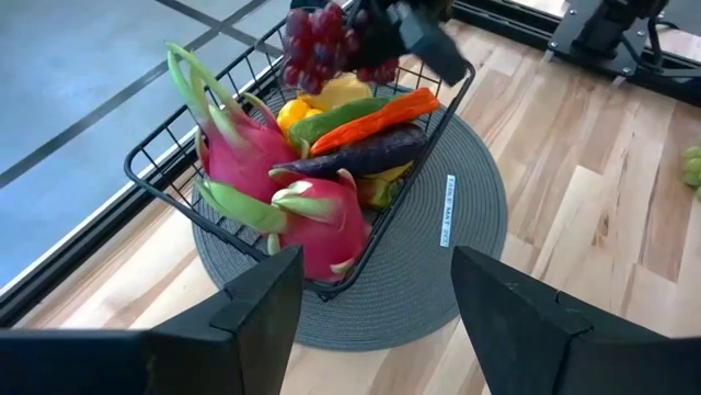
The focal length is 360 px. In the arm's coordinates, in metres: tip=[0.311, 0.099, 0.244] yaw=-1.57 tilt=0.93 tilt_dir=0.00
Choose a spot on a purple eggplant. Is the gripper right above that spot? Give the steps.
Purple eggplant: at (351, 159)
Where the gripper would land: (363, 376)
Offset right in the picture: about -0.012 m
Offset up in the picture: about 0.171 m
Picture right, in the arm's axes = (cos(yaw), sin(yaw)) = (cos(-1.57), sin(-1.57)) = (0.001, -1.000)
Picture up, in the arm's axes = (-sin(yaw), cos(yaw)) = (1.000, 0.001)
Move = offset right * picture right + offset up * picture up = -0.012 * (0.001, -1.000) + 0.171 * (1.000, 0.001) = (0.171, 0.012) m
New position = tip + move = (0.311, 0.099) + (0.171, 0.012) = (0.482, 0.111) m
Length of the move = sqrt(0.171^2 + 0.012^2) = 0.171 m
Lined up (within 0.02 m)? 0.171 >= 0.02, so no
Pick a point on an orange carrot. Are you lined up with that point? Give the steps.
Orange carrot: at (377, 116)
Where the gripper would land: (363, 376)
Offset right in the picture: about 0.014 m
Offset up in the picture: about 0.219 m
Picture right, in the arm's axes = (cos(yaw), sin(yaw)) = (cos(-1.57), sin(-1.57)) = (0.001, -1.000)
Picture up, in the arm's axes = (-sin(yaw), cos(yaw)) = (1.000, 0.001)
Move = offset right * picture right + offset up * picture up = 0.014 * (0.001, -1.000) + 0.219 * (1.000, 0.001) = (0.219, -0.014) m
New position = tip + move = (0.311, 0.099) + (0.219, -0.014) = (0.530, 0.085) m
Length of the move = sqrt(0.219^2 + (-0.014)^2) = 0.219 m
Lined up (within 0.02 m)? 0.219 >= 0.02, so no
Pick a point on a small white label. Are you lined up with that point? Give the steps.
Small white label: at (448, 211)
Where the gripper would land: (363, 376)
Offset right in the picture: about 0.099 m
Offset up in the picture: about 0.171 m
Picture right, in the arm's axes = (cos(yaw), sin(yaw)) = (cos(-1.57), sin(-1.57)) = (0.001, -1.000)
Picture up, in the arm's axes = (-sin(yaw), cos(yaw)) = (1.000, 0.001)
Move = offset right * picture right + offset up * picture up = 0.099 * (0.001, -1.000) + 0.171 * (1.000, 0.001) = (0.171, -0.099) m
New position = tip + move = (0.311, 0.099) + (0.171, -0.099) = (0.482, 0.000) m
Length of the move = sqrt(0.171^2 + (-0.099)^2) = 0.198 m
Lined up (within 0.02 m)? 0.198 >= 0.02, so no
